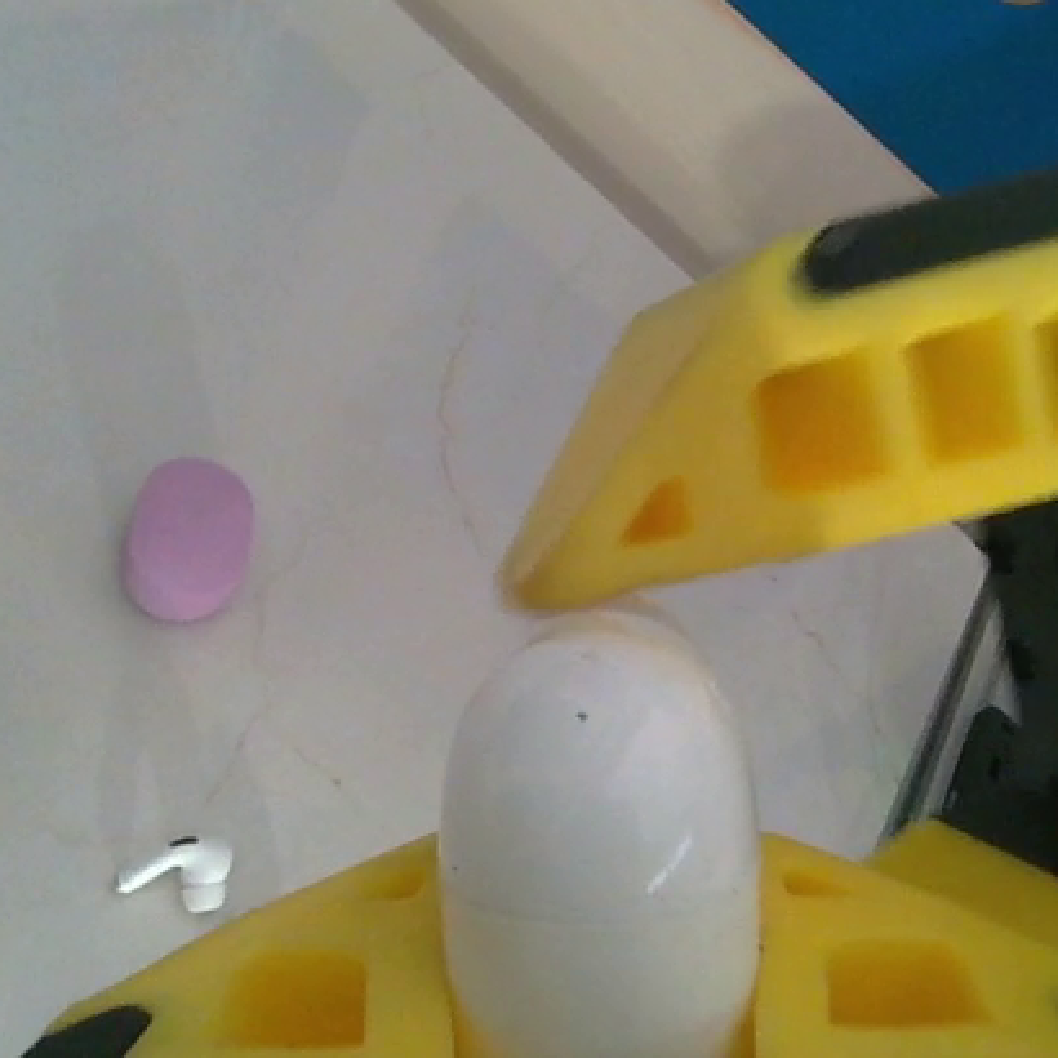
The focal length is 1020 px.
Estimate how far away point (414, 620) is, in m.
0.408
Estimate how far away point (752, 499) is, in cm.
8.3
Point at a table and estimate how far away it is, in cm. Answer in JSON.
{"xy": [78, 156], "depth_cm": 46.4}
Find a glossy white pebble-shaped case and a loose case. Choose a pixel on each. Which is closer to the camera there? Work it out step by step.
Glossy white pebble-shaped case: at (597, 855), depth ≈ 5.8 cm
Loose case: at (184, 540), depth ≈ 34.6 cm
Comparison: 5.8 < 34.6
Closer: glossy white pebble-shaped case
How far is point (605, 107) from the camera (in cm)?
74.4
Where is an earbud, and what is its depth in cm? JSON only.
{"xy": [181, 868], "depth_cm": 30.1}
